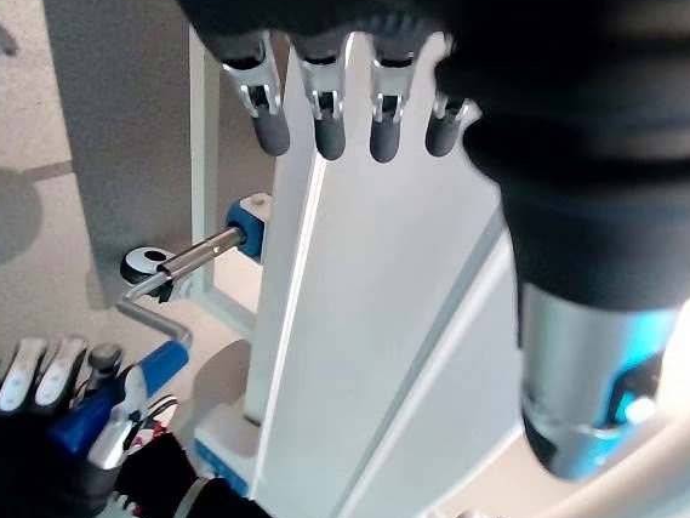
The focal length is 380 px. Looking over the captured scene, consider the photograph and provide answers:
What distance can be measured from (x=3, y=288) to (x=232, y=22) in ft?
2.461

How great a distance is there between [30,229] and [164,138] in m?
0.263

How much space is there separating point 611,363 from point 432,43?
0.580 ft

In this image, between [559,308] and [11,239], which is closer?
[559,308]

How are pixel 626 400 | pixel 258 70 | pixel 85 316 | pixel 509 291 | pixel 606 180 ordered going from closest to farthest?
pixel 606 180 < pixel 626 400 < pixel 258 70 < pixel 509 291 < pixel 85 316

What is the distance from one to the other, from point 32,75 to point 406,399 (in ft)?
2.104

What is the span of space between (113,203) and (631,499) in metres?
0.802

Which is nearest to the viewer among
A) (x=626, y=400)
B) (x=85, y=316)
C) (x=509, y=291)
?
(x=626, y=400)

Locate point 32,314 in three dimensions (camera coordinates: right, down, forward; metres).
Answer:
(-0.527, 0.095, 0.666)

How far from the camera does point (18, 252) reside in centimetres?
61.6

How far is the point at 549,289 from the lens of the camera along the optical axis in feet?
0.214

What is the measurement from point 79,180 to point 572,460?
2.496ft

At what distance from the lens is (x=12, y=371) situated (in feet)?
0.758

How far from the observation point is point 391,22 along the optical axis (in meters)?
0.067

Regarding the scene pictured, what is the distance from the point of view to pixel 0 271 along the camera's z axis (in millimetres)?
605

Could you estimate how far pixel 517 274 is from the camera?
2.83 inches

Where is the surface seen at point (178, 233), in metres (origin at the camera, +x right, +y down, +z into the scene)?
(-0.358, -0.054, 0.845)

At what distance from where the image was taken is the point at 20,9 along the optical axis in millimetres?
500

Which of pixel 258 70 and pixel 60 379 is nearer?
pixel 258 70

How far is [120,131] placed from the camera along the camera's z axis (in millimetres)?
668

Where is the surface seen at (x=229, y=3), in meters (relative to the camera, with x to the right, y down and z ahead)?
(-0.020, -0.045, 0.070)

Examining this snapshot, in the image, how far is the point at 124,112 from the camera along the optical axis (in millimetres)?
660

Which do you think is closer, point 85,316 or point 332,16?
point 332,16
